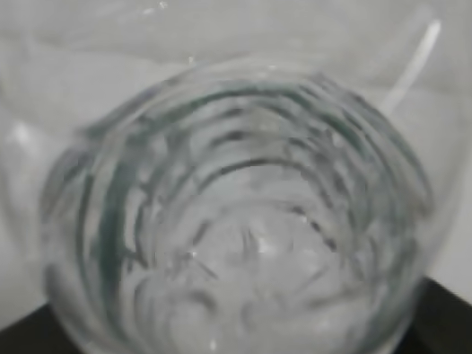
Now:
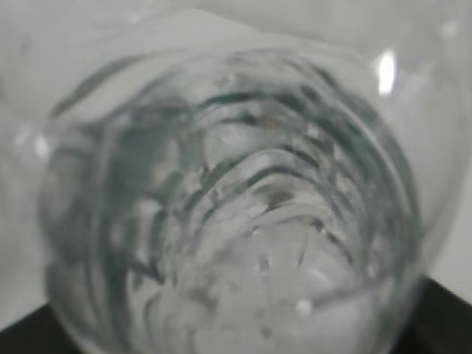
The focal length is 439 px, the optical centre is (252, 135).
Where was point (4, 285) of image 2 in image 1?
hidden
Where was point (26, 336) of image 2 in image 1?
on the gripper
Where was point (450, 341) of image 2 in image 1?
on the gripper
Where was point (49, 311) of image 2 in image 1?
on the gripper
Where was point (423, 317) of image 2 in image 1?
on the gripper
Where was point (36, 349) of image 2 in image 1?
on the gripper
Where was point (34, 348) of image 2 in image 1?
on the gripper
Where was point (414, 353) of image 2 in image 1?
on the gripper
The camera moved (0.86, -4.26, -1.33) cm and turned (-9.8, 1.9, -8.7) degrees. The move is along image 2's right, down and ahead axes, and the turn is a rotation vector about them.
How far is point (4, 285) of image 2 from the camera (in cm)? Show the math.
Match in image 1: hidden, so can't triangulate
Depth by eye ≈ 28.2 cm
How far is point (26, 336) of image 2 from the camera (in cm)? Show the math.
Match in image 1: it moves with the camera, so can't triangulate
Depth by eye ≈ 6.7 cm
